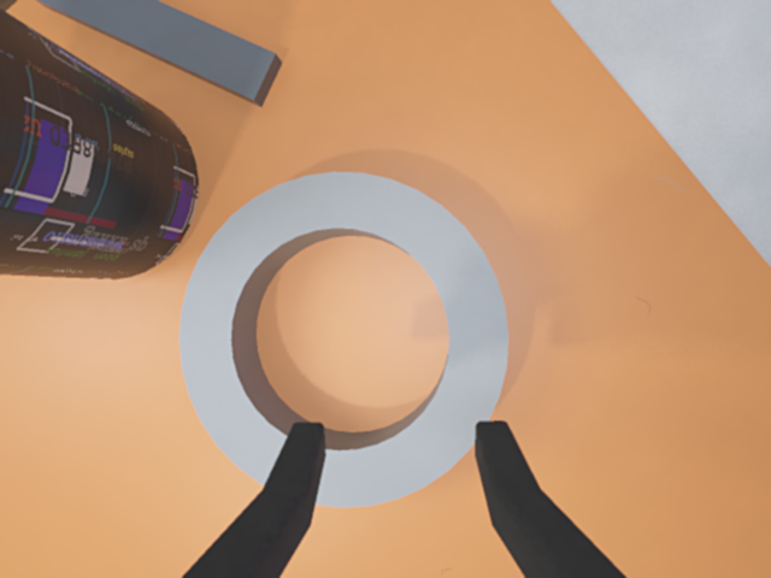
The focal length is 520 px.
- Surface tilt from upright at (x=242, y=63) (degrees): 90
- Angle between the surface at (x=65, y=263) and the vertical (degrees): 0
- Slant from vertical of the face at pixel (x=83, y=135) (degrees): 0
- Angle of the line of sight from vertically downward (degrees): 7
